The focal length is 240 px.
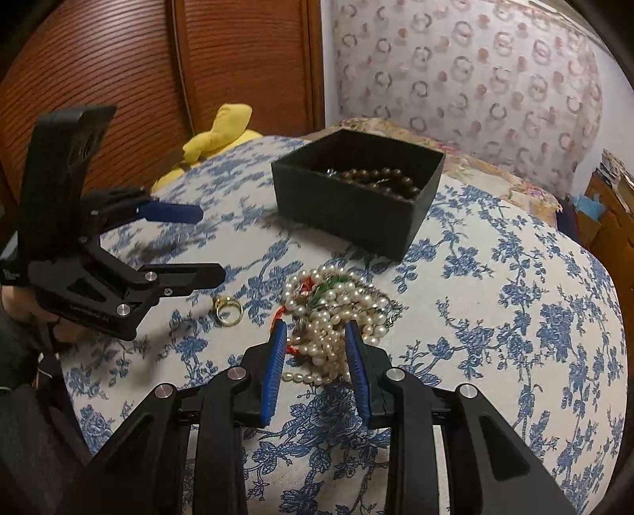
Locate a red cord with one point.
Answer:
[279, 313]

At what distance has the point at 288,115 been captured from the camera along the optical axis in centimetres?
106.3

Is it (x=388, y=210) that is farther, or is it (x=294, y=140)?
(x=294, y=140)

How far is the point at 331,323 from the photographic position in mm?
138

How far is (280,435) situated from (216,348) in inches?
2.80

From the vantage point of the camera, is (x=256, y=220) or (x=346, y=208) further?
(x=256, y=220)

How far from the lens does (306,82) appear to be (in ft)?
3.395

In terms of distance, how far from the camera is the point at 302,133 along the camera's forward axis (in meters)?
1.215

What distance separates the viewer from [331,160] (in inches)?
10.51

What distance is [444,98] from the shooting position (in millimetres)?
1355

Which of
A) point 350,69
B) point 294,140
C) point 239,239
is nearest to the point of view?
point 239,239

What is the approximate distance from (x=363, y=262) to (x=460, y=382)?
0.379 ft

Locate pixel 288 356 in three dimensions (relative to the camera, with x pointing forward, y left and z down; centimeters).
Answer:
(14.2, 1.7, 5.5)

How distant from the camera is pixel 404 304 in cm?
16.1

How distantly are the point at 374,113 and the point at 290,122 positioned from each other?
113.0 cm

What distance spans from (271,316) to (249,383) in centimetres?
8.6

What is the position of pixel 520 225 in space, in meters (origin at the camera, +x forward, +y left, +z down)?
(0.217, -0.250, -0.052)

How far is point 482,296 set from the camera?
6.25 inches
